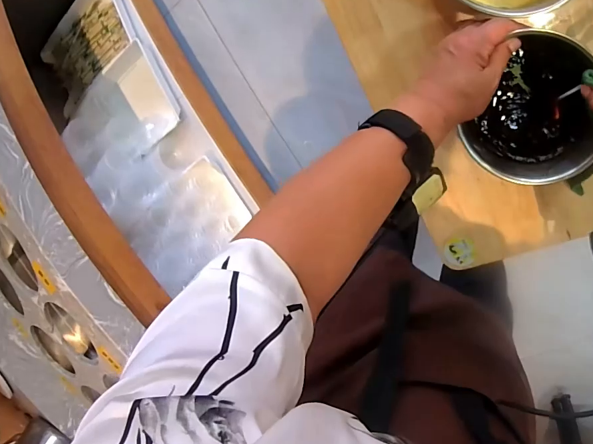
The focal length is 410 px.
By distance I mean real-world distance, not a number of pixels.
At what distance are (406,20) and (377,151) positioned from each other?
22.2 centimetres

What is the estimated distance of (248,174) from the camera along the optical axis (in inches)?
42.69

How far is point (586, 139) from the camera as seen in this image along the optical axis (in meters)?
0.355

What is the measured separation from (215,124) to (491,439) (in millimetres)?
976

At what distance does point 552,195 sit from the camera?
17.68 inches

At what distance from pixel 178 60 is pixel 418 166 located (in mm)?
951

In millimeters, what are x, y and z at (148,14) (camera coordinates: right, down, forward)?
(-470, -576, 1021)

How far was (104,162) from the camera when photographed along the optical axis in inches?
39.80

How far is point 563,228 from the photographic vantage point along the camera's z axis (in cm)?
45.6

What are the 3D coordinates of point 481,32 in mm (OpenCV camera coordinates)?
(146, -168, 302)

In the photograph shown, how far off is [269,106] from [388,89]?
0.701 m

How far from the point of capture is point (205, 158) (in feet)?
3.309

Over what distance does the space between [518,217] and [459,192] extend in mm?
87

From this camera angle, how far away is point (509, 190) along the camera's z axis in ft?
1.536

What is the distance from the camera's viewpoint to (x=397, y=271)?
616 millimetres

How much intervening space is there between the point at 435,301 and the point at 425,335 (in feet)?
0.393

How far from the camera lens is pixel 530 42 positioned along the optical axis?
1.210 ft

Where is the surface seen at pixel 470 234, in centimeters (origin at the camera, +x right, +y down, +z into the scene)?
(23.4, 1.6, 52.0)
